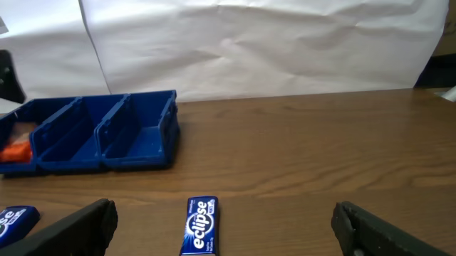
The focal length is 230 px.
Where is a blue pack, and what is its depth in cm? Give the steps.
Pixel: (200, 244)
Edges: (185, 225), (217, 225)
Apparent span = 217 − 185 = 32 px
Actual span ≈ 3.6 cm
Distance from the camera = focal length × actual span / apparent span = 230 × 3.6 / 32 = 25.9 cm
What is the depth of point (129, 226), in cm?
28.9
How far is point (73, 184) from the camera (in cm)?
36.0
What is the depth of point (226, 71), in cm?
56.0
